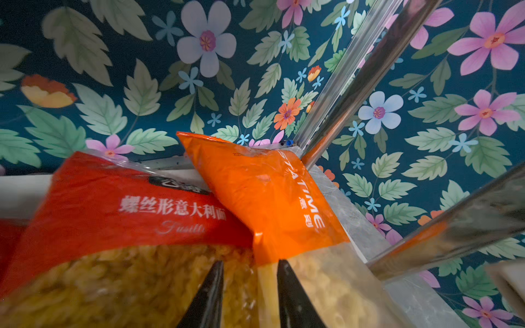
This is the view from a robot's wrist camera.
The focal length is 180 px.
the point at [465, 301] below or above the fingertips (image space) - below
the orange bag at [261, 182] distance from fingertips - 8 cm
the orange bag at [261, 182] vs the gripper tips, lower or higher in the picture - higher
